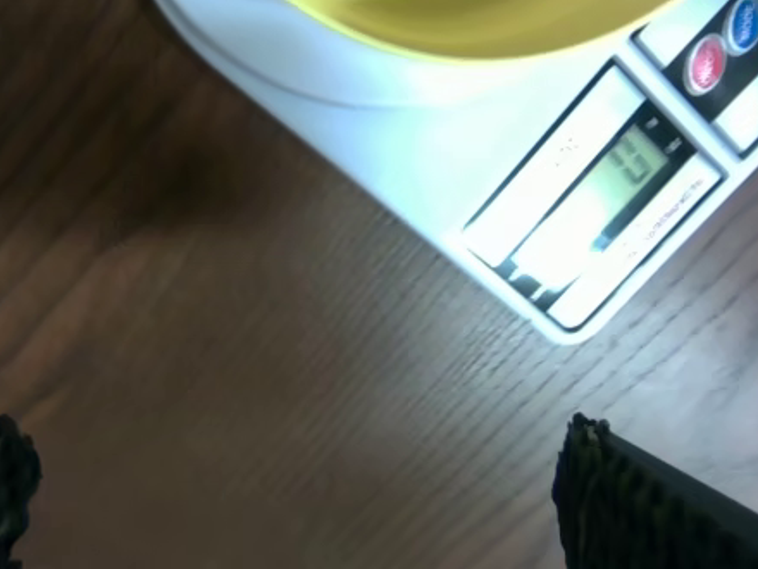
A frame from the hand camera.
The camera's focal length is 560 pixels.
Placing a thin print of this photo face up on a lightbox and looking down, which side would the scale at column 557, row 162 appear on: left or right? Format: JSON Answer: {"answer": "right"}
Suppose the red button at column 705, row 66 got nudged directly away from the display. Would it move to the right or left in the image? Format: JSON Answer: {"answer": "right"}
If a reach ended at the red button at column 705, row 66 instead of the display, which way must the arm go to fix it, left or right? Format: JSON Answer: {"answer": "left"}
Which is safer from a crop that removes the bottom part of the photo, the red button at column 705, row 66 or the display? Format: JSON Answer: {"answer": "the red button"}
